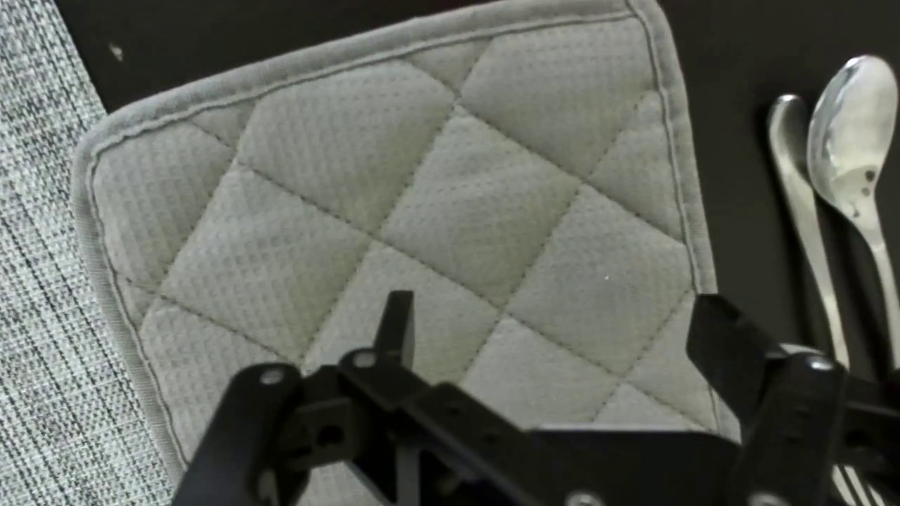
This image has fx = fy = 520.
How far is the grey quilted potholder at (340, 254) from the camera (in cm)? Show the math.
Actual size: about 21.6 cm
Endpoints: (96, 286), (702, 207)
Apparent size = sqrt((702 - 96)^2 + (286 - 207)^2) = 611 px
Depth = focal length * actual size / apparent size = 520 * 21.6 / 611 = 18.4 cm
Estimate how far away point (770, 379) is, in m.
0.122
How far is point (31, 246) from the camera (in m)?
0.178
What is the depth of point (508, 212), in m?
0.184
